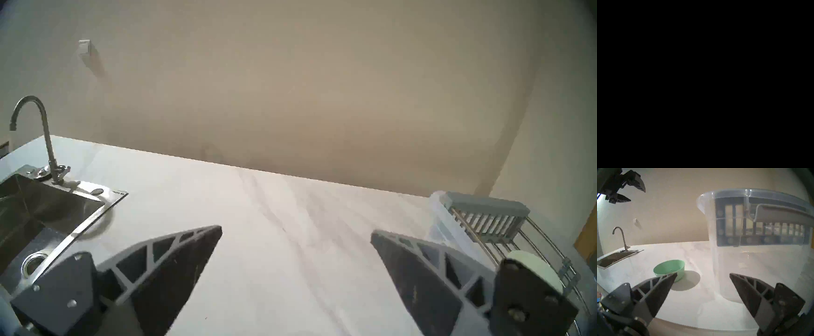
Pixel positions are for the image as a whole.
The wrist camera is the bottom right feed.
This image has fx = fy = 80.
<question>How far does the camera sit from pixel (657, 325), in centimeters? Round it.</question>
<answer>14</answer>
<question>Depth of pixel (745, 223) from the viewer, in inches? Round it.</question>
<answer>5</answer>
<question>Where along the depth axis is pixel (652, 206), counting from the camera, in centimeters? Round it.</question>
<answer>115</answer>
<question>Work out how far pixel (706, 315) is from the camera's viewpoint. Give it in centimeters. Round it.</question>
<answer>16</answer>
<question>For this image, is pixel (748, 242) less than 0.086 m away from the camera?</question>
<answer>No</answer>
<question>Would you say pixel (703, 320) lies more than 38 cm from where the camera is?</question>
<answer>No</answer>
